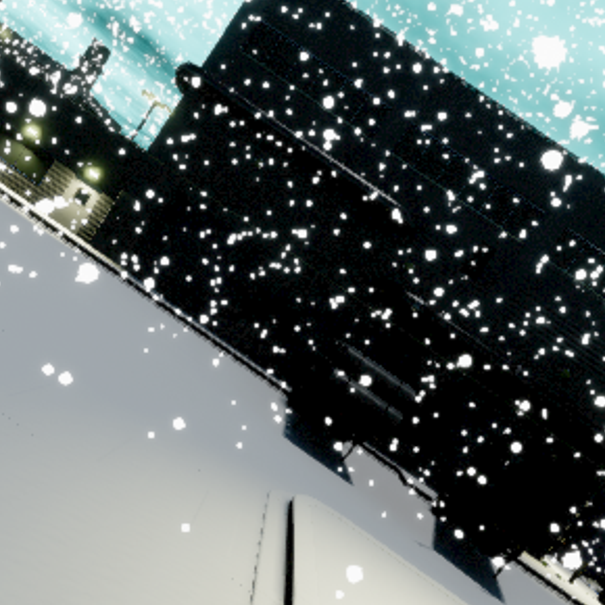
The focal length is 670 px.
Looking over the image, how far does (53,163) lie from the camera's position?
100 feet

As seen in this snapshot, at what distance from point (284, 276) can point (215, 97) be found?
8230 millimetres

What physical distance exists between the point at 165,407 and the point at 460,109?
22.9 metres

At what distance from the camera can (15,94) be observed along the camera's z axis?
30.6 m

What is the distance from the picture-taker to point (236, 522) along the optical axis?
30.0ft

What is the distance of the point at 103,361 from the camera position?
1273 centimetres

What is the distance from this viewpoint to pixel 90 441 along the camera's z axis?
27.3 feet

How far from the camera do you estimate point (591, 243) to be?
3082cm

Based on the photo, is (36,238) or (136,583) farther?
(36,238)

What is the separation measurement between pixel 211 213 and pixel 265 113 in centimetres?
487

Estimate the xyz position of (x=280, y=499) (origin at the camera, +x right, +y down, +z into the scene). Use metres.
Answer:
(-0.42, 3.53, 11.61)

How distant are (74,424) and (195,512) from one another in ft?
6.54

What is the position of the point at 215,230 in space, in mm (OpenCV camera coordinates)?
(-4095, -3197, 30879)

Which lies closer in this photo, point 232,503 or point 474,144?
point 232,503

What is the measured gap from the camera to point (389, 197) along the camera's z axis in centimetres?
2974

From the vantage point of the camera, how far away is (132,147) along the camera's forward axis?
30631 millimetres

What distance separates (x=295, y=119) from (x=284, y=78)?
1914 millimetres

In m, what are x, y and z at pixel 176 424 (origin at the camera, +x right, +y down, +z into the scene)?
(-1.59, 1.53, 8.10)

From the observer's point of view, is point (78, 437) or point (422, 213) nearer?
point (78, 437)

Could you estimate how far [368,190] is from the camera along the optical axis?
2957cm

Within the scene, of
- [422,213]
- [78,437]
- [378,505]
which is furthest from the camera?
[422,213]

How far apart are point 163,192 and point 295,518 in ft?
75.1

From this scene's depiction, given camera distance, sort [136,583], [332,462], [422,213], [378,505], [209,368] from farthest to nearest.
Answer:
[422,213], [209,368], [332,462], [378,505], [136,583]
